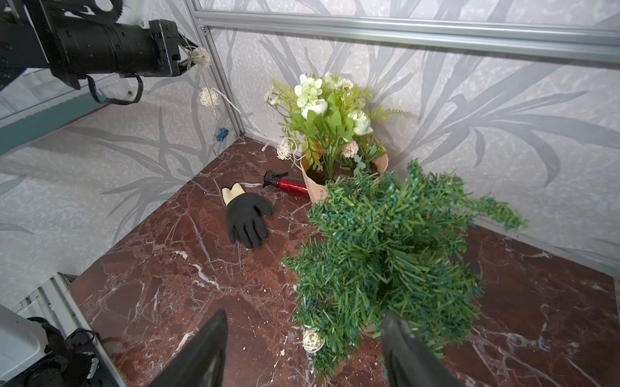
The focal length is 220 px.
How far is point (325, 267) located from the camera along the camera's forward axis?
0.259 m

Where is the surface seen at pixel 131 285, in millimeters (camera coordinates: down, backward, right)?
(224, -574, -451)

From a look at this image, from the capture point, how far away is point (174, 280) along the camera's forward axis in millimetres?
568

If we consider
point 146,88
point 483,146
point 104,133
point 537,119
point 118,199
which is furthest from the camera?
point 118,199

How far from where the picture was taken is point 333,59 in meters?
0.542

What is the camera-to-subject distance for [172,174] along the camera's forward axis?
80.3cm

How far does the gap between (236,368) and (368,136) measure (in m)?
0.543

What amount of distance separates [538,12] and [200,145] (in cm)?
92.3

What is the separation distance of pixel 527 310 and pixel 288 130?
605mm

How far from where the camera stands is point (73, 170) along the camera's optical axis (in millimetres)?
577

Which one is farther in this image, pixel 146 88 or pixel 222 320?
pixel 146 88

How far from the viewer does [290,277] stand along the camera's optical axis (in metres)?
0.538

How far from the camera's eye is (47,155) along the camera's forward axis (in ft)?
1.736

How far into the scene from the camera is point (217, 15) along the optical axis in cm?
62.3

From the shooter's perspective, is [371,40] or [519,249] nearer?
[371,40]

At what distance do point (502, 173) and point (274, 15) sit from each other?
2.109 ft

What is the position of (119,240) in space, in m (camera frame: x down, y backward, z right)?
(0.142, -0.730, -0.614)
